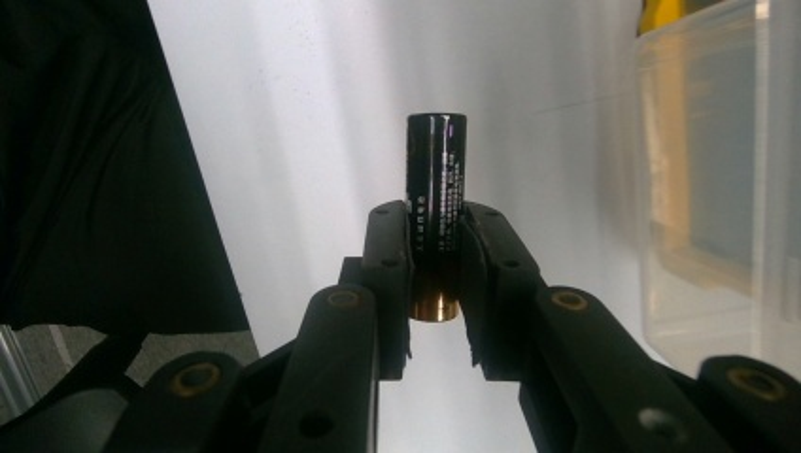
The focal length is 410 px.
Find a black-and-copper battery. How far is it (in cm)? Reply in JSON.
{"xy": [435, 131], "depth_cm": 9.8}
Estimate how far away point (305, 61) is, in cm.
24.1
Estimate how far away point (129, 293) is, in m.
0.365
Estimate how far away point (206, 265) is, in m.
0.362
